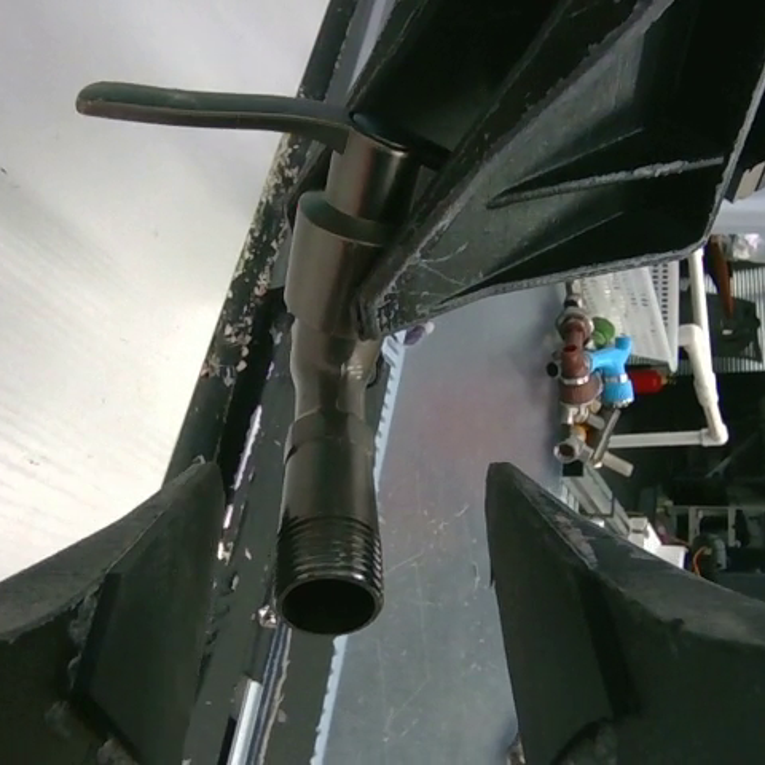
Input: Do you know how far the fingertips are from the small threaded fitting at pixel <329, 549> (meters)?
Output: 0.031
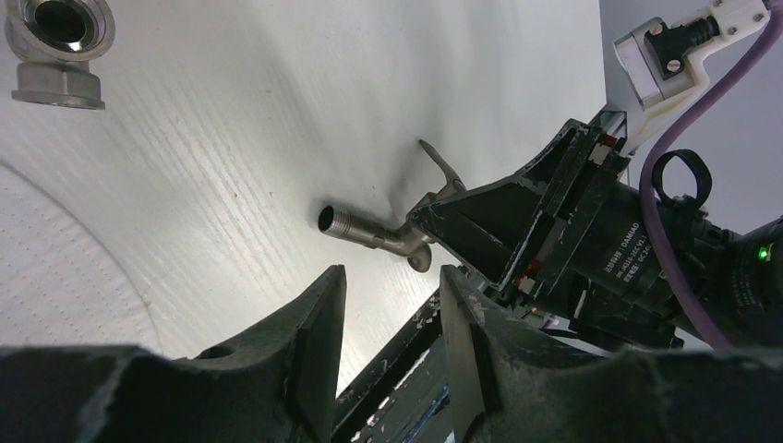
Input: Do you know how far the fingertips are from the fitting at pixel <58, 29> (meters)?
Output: 0.135
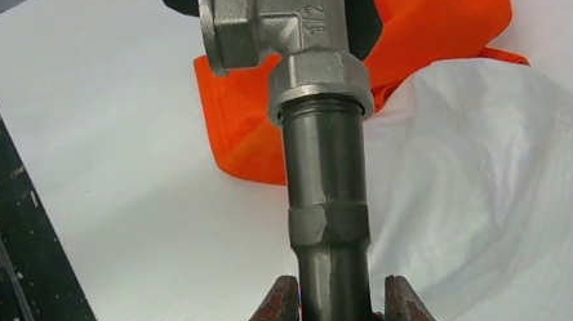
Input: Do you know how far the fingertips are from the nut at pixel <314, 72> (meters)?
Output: 0.057
